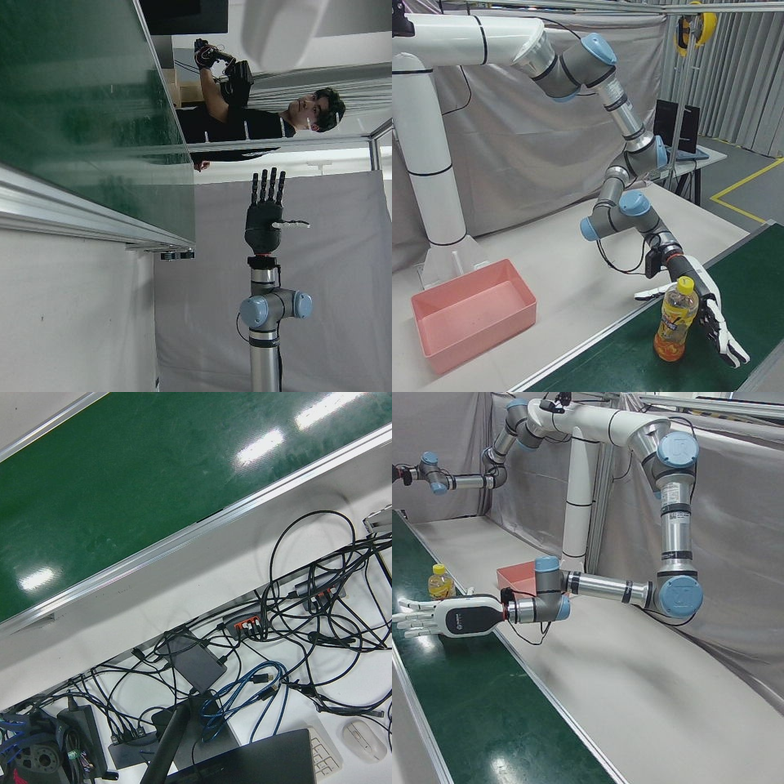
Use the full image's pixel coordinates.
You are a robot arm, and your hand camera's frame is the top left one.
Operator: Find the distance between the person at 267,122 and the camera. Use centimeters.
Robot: ~184.1 cm
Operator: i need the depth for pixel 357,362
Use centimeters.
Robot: ~145.3 cm
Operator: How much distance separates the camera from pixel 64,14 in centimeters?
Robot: ~22.1 cm
